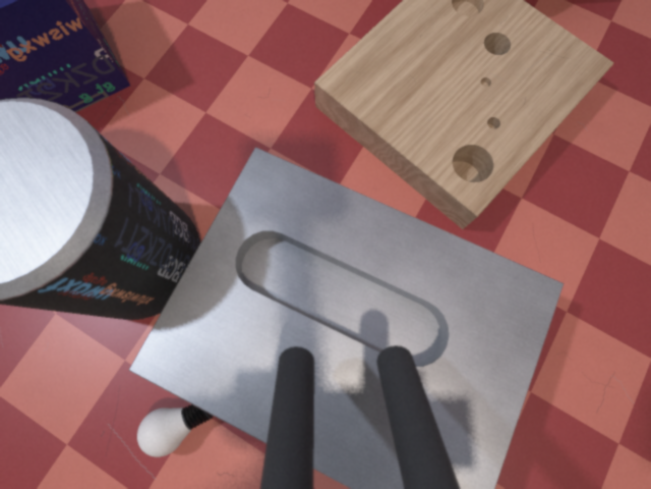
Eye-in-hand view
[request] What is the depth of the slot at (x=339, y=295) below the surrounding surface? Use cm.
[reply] 1.5 centimeters.
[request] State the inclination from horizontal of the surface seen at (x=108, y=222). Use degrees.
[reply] 89 degrees.
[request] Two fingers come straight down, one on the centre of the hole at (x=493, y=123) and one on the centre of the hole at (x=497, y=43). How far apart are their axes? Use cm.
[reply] 5.5 centimeters.
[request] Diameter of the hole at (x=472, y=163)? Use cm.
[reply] 2.3 centimeters.
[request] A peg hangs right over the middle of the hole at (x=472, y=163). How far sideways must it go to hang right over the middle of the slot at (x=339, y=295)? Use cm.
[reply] 10.9 centimeters.
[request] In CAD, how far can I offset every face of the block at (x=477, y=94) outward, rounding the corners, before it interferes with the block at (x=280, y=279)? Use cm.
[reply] 2.4 centimeters.
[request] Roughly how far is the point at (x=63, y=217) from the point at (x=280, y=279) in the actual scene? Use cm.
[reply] 9.8 centimeters.
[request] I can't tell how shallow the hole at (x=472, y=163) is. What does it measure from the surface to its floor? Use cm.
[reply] 2.1 centimeters.
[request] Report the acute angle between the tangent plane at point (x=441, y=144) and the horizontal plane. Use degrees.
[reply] 0 degrees.
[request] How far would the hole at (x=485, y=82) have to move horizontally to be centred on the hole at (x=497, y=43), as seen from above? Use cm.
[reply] 2.8 centimeters.
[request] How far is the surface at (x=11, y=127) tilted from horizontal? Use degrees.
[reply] 0 degrees.
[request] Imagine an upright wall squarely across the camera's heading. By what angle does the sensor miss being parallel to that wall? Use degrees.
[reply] 76 degrees.
